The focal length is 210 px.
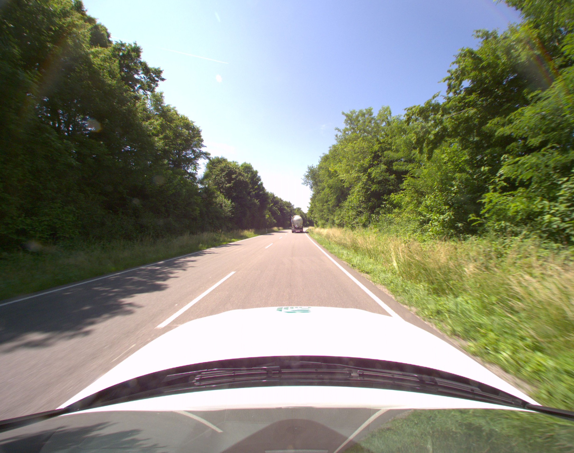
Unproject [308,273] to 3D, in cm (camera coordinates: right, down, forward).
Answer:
(56, 154, 698)

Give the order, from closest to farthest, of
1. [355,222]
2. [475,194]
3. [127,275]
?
1. [127,275]
2. [475,194]
3. [355,222]

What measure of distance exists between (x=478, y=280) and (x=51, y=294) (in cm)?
892

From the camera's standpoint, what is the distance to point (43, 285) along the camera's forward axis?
5.60m

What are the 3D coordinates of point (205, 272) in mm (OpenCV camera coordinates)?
(-2889, 1581, 7259)

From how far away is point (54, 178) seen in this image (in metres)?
10.1

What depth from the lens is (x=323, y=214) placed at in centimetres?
4347

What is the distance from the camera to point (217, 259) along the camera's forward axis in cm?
1027

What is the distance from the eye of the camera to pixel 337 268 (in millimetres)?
7610

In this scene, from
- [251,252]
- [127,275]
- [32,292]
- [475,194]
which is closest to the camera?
[32,292]

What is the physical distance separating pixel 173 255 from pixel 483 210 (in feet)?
45.3

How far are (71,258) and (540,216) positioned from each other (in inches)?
615

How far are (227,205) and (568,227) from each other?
1386 inches

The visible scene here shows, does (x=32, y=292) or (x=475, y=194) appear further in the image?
(x=475, y=194)

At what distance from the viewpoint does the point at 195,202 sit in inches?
977

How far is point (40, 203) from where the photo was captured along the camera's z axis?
9.66 metres

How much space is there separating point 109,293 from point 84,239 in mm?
9596

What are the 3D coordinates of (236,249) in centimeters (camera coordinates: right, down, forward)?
(-360, 161, 1418)

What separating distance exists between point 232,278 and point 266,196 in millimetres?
48513

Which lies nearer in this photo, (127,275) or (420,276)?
(420,276)

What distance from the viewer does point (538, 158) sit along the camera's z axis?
18.0 feet

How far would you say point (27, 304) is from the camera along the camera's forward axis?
4.24 meters

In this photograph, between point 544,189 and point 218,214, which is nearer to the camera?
point 544,189
